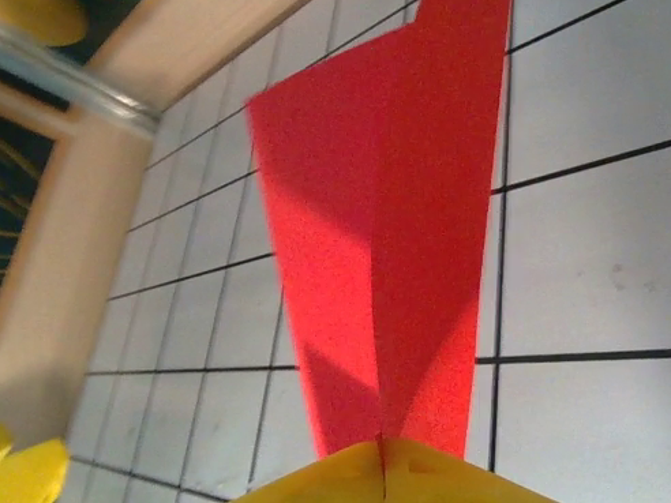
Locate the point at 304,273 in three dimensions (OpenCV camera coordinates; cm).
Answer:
(-0.8, 0.6, 13.7)

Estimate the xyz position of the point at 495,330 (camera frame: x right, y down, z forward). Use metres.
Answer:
(0.085, 0.042, 0.280)

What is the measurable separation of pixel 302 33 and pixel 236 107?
0.392 feet

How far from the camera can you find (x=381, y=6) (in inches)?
18.92

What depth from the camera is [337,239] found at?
130 mm

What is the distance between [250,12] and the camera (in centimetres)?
65.6

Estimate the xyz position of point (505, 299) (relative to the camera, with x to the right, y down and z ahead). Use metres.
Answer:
(0.091, 0.026, 0.283)

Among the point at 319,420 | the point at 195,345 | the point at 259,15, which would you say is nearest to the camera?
the point at 319,420

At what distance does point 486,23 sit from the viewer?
0.12 meters

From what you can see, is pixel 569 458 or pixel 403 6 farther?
pixel 403 6

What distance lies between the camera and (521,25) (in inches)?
13.52

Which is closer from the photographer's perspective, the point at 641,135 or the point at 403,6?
the point at 641,135

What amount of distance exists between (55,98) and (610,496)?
0.87m

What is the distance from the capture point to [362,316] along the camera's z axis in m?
0.13

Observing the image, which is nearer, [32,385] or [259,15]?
[259,15]

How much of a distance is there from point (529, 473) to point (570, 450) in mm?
23

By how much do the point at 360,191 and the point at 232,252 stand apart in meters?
0.41

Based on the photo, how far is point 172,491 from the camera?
462 millimetres

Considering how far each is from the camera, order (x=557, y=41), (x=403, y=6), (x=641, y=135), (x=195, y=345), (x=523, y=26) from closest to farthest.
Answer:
1. (x=641, y=135)
2. (x=557, y=41)
3. (x=523, y=26)
4. (x=403, y=6)
5. (x=195, y=345)

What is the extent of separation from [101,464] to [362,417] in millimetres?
559

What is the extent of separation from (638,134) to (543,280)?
0.09m

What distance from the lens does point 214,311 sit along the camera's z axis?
51.3cm

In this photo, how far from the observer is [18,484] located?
0.32 m
